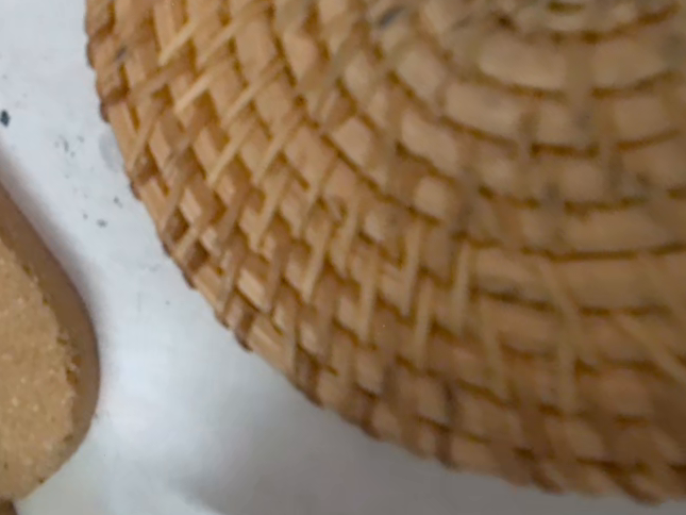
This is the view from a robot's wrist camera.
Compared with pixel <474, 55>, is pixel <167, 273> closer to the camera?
nope
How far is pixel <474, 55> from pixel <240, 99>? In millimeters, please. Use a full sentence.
The direct distance between pixel <474, 55> and pixel <240, 99> works out to 25 mm.
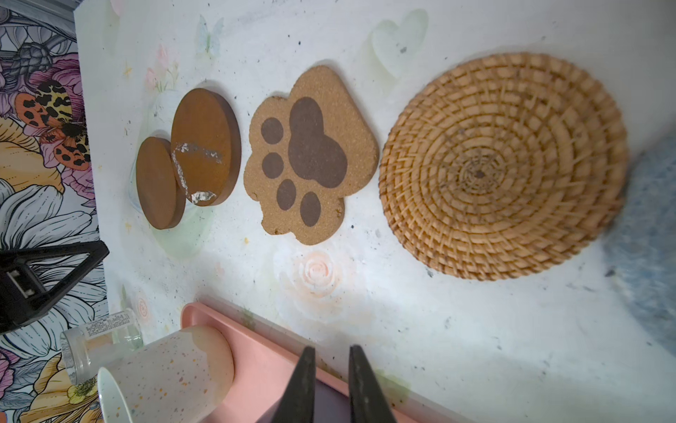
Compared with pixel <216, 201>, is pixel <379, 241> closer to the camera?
yep
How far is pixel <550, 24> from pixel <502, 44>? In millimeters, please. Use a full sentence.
The direct distance between pixel <550, 24> and pixel <502, 44> works out to 18 mm.
